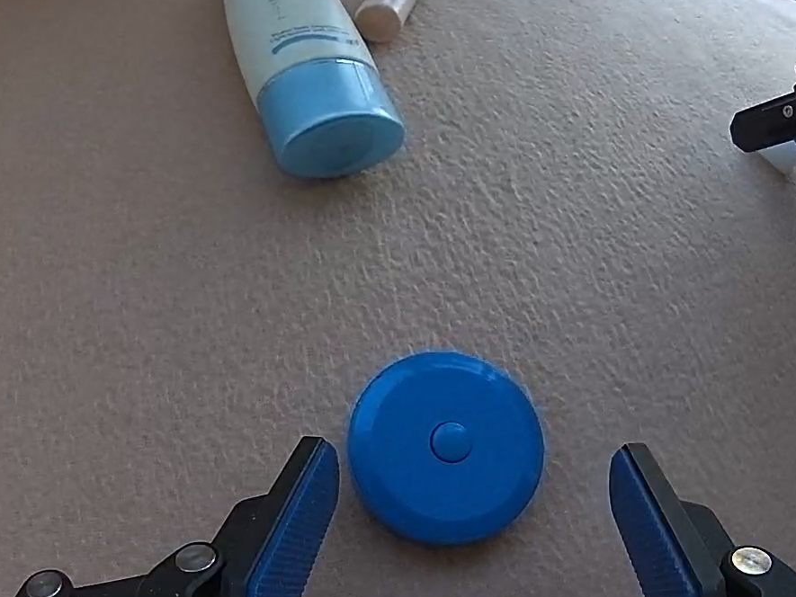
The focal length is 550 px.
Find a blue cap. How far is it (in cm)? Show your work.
Position in the image: (443, 433)
Endpoints: (445, 351), (445, 544)
Size in the image = 544 − 351 = 193 px
Real size ≈ 4.9 cm
Depth = focal length × real size / size in the image = 550 × 4.9 / 193 = 14.0 cm
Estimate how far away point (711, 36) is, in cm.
29.8
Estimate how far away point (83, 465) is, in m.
0.118
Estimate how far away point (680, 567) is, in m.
0.076
